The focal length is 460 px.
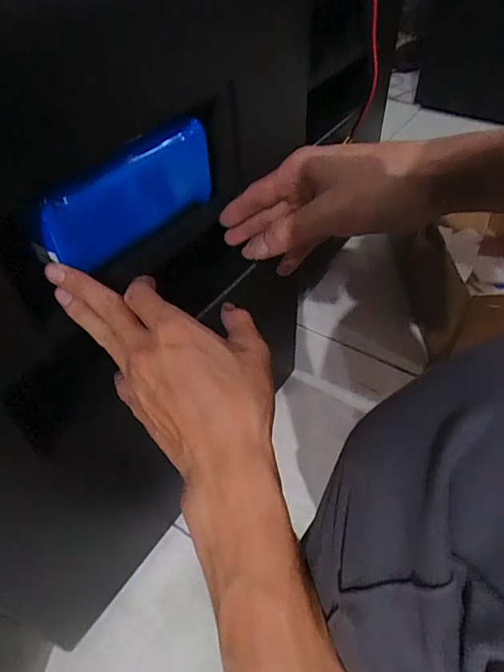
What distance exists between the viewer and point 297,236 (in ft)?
0.933

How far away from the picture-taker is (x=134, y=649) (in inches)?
19.95

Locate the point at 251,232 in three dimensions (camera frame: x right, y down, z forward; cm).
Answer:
(0.0, -8.1, 36.1)

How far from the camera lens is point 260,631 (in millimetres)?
195

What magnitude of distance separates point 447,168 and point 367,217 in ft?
0.166

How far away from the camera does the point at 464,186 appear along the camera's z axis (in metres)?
0.275

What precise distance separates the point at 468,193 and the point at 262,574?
0.795ft

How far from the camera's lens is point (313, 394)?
2.387ft

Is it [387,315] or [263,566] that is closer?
[263,566]

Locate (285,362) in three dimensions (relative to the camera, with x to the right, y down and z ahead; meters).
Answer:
(0.052, 0.042, 0.718)

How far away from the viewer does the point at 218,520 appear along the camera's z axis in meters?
0.222

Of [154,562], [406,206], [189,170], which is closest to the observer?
[406,206]

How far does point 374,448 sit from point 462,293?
20.50 inches

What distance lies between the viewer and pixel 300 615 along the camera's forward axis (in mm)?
194

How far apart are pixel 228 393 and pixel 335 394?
50.4 centimetres

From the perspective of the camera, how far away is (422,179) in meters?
0.262

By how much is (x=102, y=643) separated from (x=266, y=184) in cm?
51.4

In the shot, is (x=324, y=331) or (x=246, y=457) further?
(x=324, y=331)

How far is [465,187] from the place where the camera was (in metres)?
0.276

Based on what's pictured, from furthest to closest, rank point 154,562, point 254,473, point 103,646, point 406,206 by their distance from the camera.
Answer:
point 154,562
point 103,646
point 406,206
point 254,473

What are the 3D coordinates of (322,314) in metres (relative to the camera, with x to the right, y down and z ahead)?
(0.130, -0.039, 0.846)

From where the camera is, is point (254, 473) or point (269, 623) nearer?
point (269, 623)

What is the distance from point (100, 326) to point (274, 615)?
0.192 m
